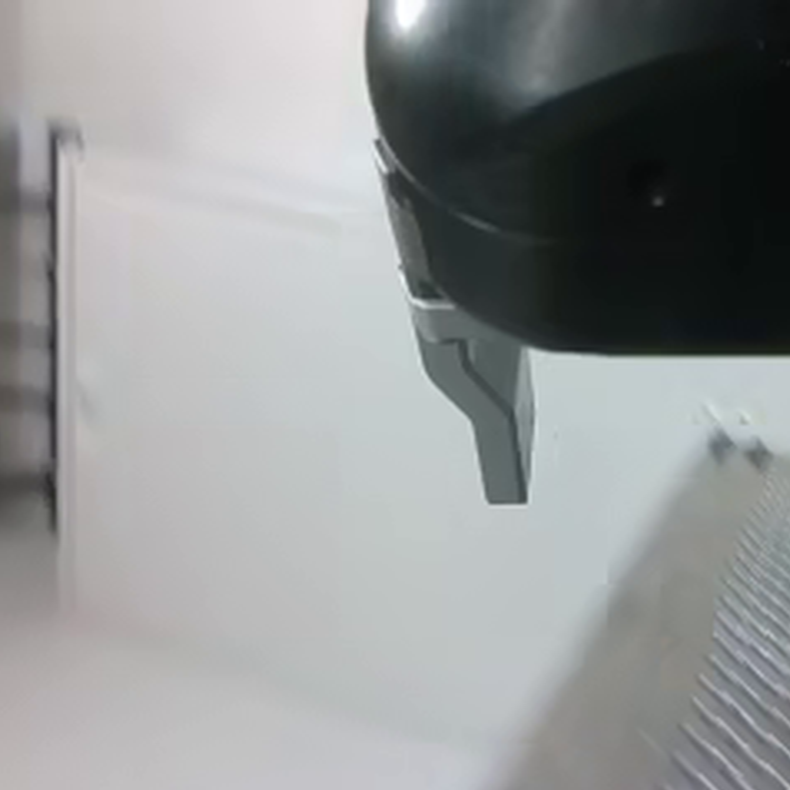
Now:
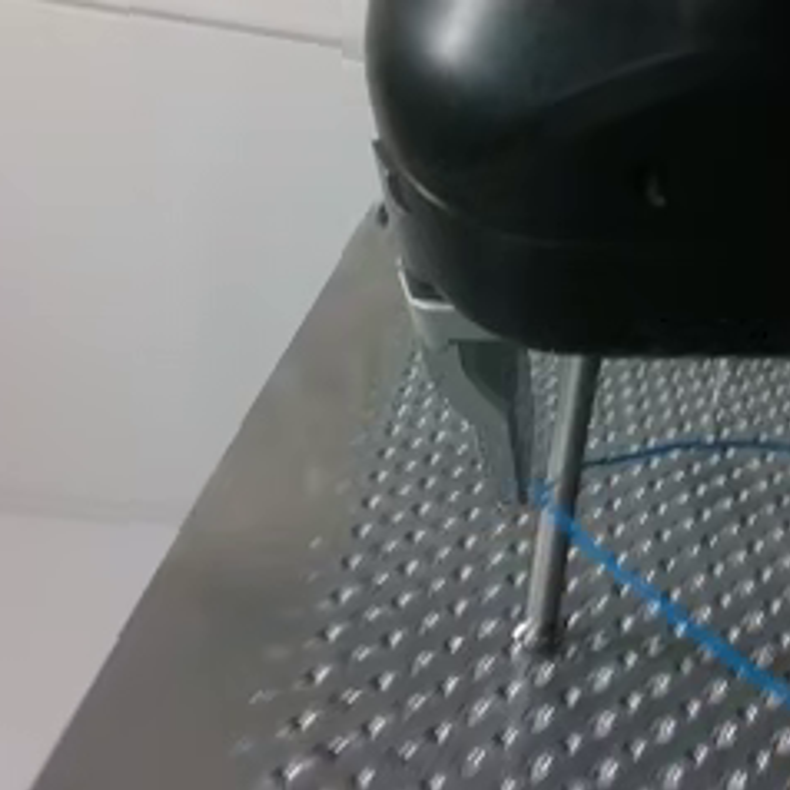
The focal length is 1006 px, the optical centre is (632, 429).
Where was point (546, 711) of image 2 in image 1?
out of view
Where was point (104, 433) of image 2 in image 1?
[416, 637]
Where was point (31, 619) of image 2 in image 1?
out of view
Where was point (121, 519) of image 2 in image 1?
[413, 723]
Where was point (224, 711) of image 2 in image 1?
out of view
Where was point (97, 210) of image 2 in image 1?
[454, 437]
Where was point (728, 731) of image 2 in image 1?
out of view
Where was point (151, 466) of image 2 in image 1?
[449, 675]
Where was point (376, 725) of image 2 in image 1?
out of view
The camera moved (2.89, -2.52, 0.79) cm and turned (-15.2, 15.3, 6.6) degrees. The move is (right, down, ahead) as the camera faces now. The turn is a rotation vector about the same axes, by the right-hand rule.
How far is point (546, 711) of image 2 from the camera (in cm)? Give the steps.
Match in image 1: out of view, so can't triangulate
Estimated depth ≈ 32.3 cm
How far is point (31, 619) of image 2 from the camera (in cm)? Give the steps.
Match in image 1: out of view, so can't triangulate
Estimated depth ≈ 121.3 cm
